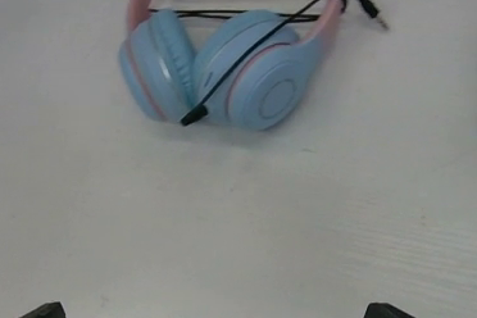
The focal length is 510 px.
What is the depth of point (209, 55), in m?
0.34
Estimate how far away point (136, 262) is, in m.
0.42
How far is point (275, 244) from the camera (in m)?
0.38
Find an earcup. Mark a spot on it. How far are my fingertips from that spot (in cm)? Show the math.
Where the fingertips would meet: pixel (212, 311), depth ≈ 14.9 cm
Earcup: pixel (157, 58), depth ≈ 35.3 cm
Forward = object depth - fingertip depth = 35.3 - 14.9 = 20.4 cm
Right of the fingertips ≈ -4.2 cm
Down from the fingertips ≈ -14.5 cm
Total distance = √(forward² + right² + down²) = √(20.4² + (-4.2)² + (-14.5)²) = 25.4 cm
